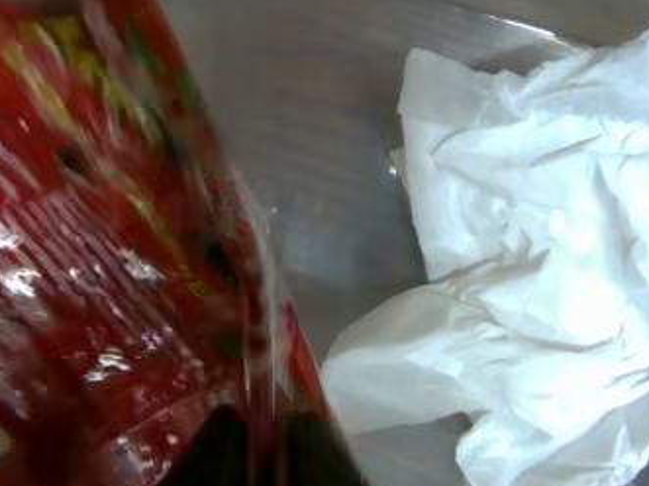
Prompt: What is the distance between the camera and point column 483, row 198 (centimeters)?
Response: around 17.6 cm

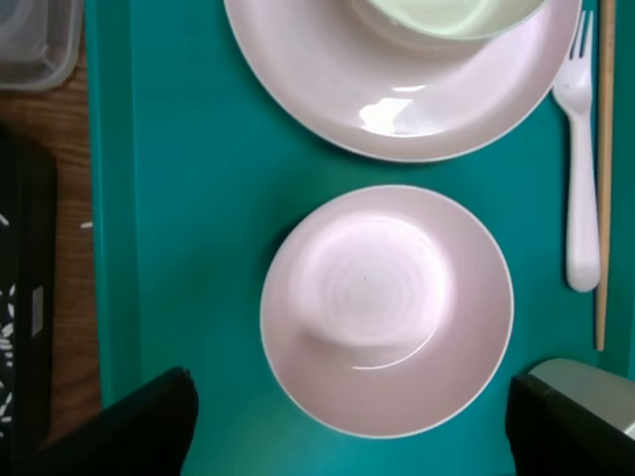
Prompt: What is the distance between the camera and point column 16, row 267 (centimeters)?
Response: around 19.6 cm

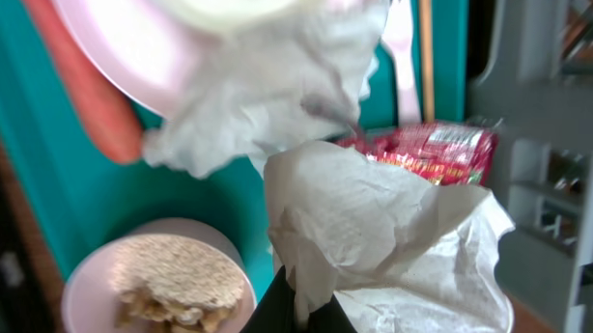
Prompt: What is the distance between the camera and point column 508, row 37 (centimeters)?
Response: around 18.6 cm

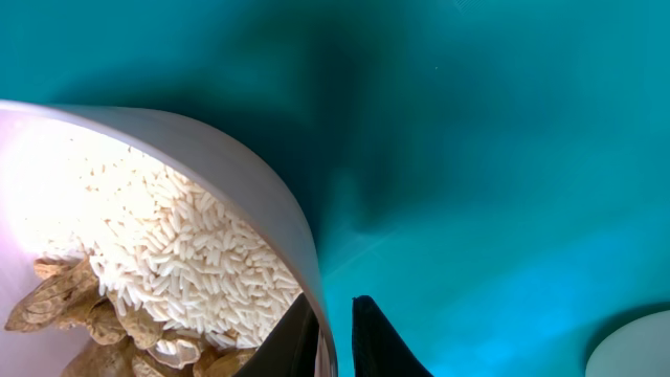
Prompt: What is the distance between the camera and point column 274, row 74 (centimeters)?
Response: around 9.6 cm

